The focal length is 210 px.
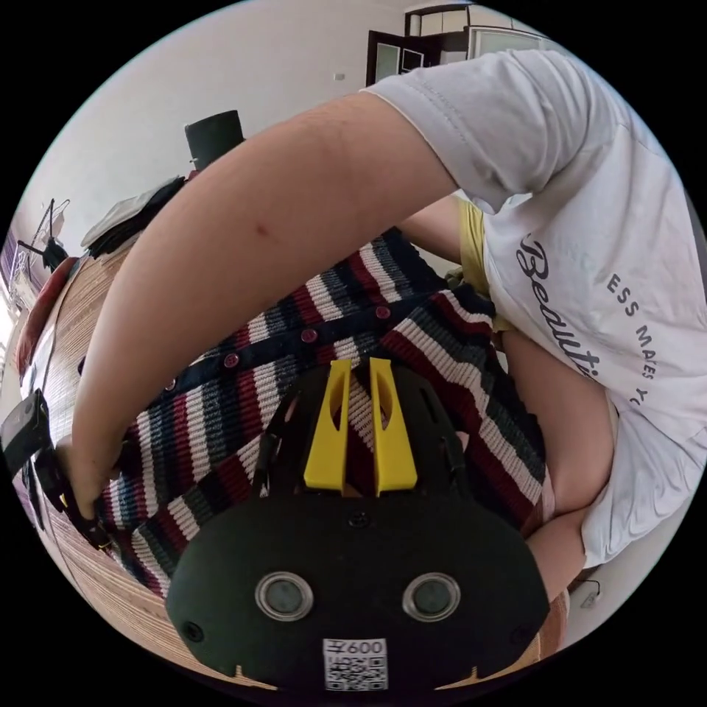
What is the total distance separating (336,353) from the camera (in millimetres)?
304

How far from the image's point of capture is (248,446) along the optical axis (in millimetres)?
228

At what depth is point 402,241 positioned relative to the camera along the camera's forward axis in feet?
1.470

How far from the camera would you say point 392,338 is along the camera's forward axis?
29.4 cm

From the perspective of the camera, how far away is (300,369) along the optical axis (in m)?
0.286
